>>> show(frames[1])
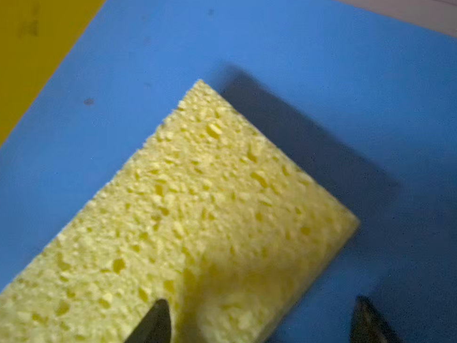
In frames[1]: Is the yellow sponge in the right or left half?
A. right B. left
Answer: B
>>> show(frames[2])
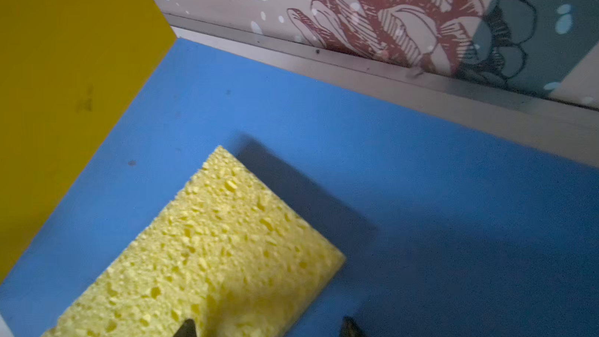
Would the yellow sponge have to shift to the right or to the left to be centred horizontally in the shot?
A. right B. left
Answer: A
